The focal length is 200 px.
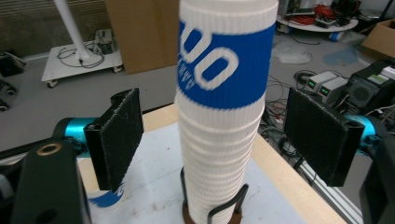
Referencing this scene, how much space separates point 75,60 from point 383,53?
2.820 m

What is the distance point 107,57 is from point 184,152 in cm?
200.2

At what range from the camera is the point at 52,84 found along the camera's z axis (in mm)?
1723

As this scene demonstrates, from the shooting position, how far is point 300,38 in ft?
7.702

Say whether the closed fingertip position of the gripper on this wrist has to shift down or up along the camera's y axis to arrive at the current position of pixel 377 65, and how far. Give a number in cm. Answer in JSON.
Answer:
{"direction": "up", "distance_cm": 28.4}

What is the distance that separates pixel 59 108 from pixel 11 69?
860mm

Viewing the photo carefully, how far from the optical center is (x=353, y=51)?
6.869 ft

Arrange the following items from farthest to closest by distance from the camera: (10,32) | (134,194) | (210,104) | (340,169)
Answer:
(10,32), (134,194), (210,104), (340,169)

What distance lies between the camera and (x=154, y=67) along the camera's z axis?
6.286 ft

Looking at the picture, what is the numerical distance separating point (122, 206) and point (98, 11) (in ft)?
7.242

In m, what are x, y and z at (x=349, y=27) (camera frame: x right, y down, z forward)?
(1.684, -0.929, 2.221)

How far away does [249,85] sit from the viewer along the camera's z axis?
0.136 metres

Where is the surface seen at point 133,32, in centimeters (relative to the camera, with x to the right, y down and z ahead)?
(-52.5, -64.4, 166.0)

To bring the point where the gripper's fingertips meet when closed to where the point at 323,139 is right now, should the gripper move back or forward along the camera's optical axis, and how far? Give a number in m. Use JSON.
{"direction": "back", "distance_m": 0.034}

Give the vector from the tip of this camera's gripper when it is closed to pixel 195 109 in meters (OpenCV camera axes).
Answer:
(-0.010, -0.008, 0.040)

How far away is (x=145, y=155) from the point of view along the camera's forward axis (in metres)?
0.462

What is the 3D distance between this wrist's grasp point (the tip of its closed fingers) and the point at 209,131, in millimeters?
47

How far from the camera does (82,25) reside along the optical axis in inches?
80.81

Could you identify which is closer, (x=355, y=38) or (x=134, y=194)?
(x=134, y=194)

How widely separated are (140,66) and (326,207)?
1777 mm

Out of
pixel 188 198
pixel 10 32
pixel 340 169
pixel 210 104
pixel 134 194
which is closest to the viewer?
pixel 340 169

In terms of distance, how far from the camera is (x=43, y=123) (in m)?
1.427

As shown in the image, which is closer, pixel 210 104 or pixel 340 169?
pixel 340 169

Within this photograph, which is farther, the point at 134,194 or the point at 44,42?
the point at 44,42

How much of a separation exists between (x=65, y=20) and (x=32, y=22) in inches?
20.63

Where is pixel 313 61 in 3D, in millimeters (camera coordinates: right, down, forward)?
(1140, -496, 1981)

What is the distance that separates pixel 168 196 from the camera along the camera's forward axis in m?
0.392
